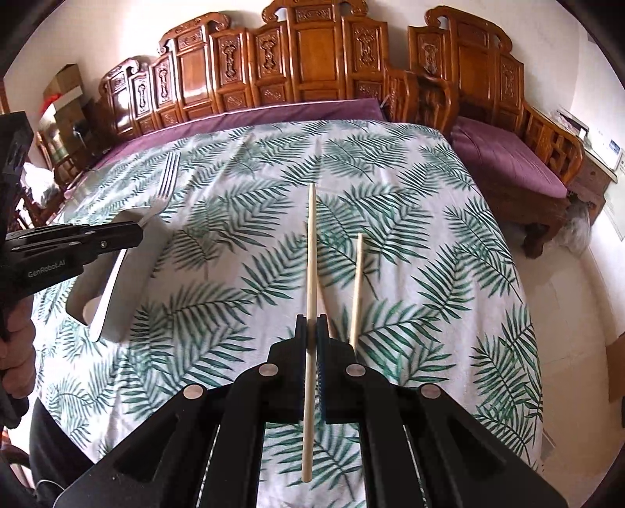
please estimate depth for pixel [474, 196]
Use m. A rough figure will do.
That's 0.34 m.

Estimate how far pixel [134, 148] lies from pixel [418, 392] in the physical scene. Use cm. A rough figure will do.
Best guess: 164 cm.

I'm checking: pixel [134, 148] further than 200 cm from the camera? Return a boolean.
False

